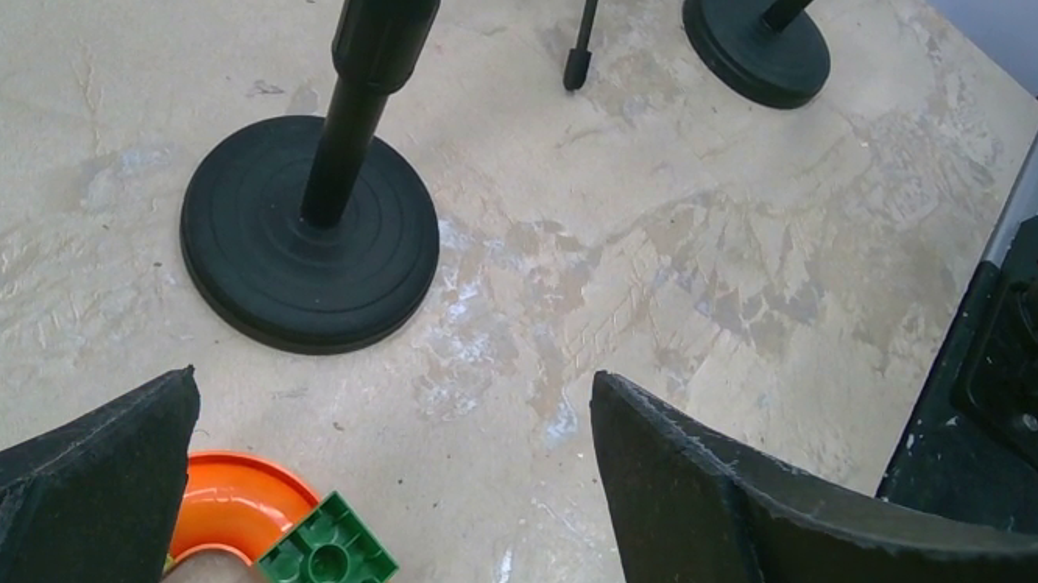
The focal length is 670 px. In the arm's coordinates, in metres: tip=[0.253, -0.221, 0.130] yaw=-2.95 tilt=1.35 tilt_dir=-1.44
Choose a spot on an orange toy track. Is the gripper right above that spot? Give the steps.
Orange toy track: pixel (247, 501)
Where the gripper would land: (317, 493)
Error right in the image ≈ -0.025 m
Error up in the image ≈ -0.006 m
Image right, in the arm's axes = (cos(yaw), sin(yaw)) = (cos(-2.95), sin(-2.95)) = (-0.982, -0.190)
Image up, in the arm's axes = (-sin(yaw), cos(yaw)) = (0.190, -0.982)
Move = error right × image right + error up × image up = -0.025 × (-0.982, -0.190) + (-0.006) × (0.190, -0.982) = (0.023, 0.011) m
Goal = tip + move = (0.253, -0.221) + (0.023, 0.011) = (0.276, -0.210) m
Distance to move = √(0.023² + 0.011²) = 0.025 m
Lined up (within 0.02 m)? 0.025 ≥ 0.02, so no
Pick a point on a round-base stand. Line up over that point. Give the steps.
Round-base stand: pixel (315, 289)
Where the gripper would land: (317, 493)
Error right in the image ≈ -0.009 m
Error up in the image ≈ 0.075 m
Image right, in the arm's axes = (cos(yaw), sin(yaw)) = (cos(-2.95), sin(-2.95)) = (-0.982, -0.190)
Image up, in the arm's axes = (-sin(yaw), cos(yaw)) = (0.190, -0.982)
Move = error right × image right + error up × image up = -0.009 × (-0.982, -0.190) + 0.075 × (0.190, -0.982) = (0.023, -0.072) m
Goal = tip + move = (0.253, -0.221) + (0.023, -0.072) = (0.276, -0.293) m
Distance to move = √(0.023² + (-0.072)²) = 0.076 m
Lined up already (within 0.02 m)? 0.076 ≥ 0.02, so no
